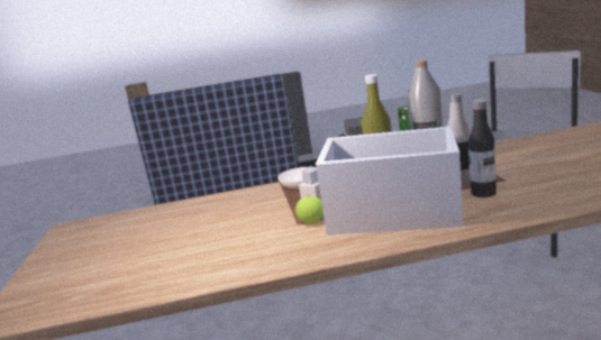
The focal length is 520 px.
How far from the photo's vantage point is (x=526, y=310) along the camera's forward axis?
198.5 centimetres

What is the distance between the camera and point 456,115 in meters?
1.291

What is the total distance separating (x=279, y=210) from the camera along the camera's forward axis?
1.364 meters

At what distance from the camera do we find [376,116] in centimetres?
132.1

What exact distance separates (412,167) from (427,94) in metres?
0.336

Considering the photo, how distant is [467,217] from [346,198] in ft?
0.909

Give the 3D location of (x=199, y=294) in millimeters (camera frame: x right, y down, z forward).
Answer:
(-194, 241, 1022)

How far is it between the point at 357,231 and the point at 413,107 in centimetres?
41.1

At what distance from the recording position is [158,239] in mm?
1305

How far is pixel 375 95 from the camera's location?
1321 millimetres

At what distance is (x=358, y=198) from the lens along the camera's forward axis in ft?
3.729

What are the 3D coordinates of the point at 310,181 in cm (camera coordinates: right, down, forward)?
(2.8, 2.9, 137.0)

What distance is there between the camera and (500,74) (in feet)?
8.413

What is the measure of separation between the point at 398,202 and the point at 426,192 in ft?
0.209

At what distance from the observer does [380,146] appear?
1.282 metres

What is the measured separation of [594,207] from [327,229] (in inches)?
22.87

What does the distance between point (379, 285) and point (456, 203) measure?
1.293 m

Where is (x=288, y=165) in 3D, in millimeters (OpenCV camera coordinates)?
(-61, -23, 2724)
